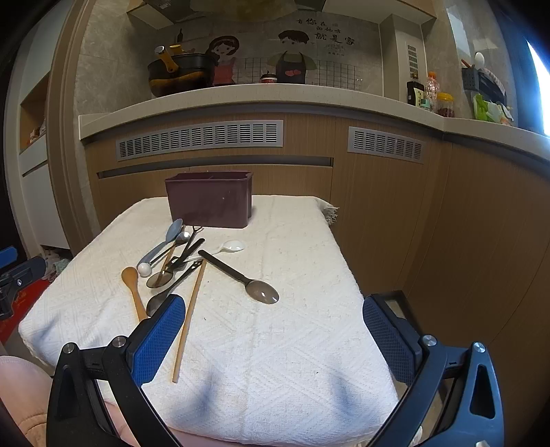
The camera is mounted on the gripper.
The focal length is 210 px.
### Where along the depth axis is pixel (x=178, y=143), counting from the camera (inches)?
Maybe 22.4 in.

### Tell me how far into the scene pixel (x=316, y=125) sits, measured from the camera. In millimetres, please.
It's 542 mm away.

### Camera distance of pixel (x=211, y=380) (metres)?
I'd estimate 0.157 m.

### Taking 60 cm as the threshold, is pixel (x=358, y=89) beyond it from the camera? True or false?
True

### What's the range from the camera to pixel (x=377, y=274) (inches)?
Pixel (x=377, y=274) sits about 30.7 in away.

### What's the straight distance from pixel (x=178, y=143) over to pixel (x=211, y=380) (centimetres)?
Looks like 63.4 cm.

